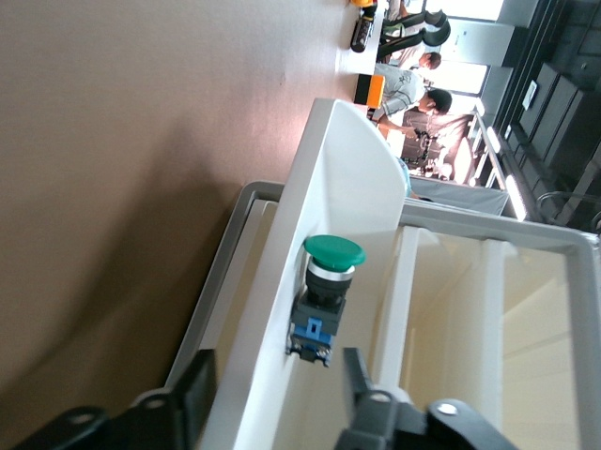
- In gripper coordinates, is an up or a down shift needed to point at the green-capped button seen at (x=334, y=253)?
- up
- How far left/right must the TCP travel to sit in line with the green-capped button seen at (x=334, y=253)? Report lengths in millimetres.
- 28mm to the right
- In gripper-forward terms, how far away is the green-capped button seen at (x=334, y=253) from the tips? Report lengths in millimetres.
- 42mm
